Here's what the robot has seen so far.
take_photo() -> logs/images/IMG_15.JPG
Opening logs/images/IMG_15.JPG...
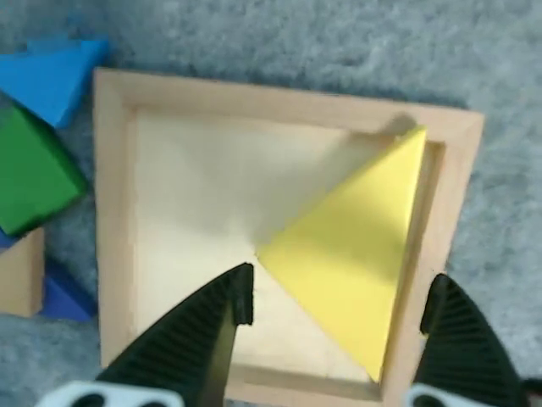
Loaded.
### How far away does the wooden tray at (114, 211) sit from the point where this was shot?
About 13.5cm from the camera.

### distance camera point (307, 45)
12.1cm or so.

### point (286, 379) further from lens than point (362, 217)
yep

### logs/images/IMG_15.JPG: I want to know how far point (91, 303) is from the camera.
Somewhere near 15.3cm.

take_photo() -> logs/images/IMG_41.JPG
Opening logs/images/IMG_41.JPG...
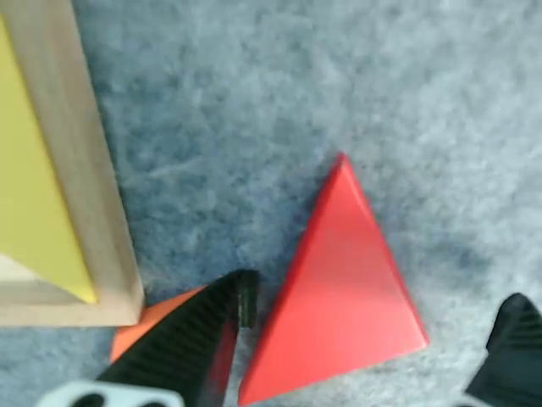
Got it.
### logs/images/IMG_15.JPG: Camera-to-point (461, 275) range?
It's about 13.7cm away.

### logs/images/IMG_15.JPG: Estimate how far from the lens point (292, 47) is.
Maybe 12.1cm.

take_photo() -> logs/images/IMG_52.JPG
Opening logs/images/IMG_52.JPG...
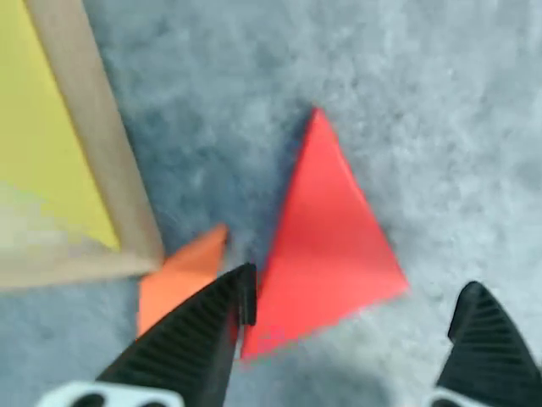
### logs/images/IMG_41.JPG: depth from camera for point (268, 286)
It's 11.7cm away.

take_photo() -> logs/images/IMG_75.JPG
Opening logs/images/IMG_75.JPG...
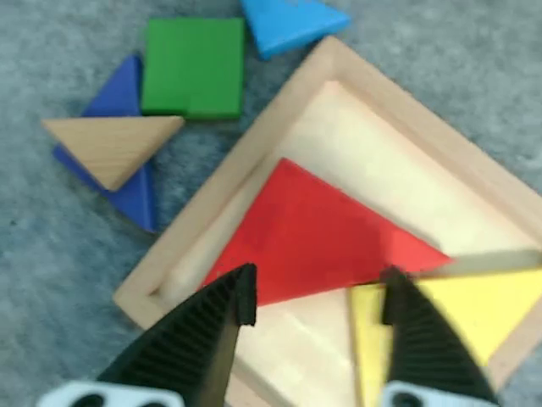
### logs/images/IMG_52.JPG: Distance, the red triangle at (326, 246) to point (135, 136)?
I'd say 6.7cm.

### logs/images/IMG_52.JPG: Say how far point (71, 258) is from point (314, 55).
Around 9.7cm.

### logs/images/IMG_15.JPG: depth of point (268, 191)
I'd say 13.4cm.

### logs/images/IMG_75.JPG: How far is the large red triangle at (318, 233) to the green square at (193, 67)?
Estimated: 7.4cm.

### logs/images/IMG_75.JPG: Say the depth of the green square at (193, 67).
About 13.8cm from the camera.

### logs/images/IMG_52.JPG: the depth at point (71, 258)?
It's roughly 12.3cm from the lens.

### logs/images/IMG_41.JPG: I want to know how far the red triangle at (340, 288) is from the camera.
The depth is 10.6cm.

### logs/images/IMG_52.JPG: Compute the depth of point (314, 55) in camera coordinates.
10.4cm or so.

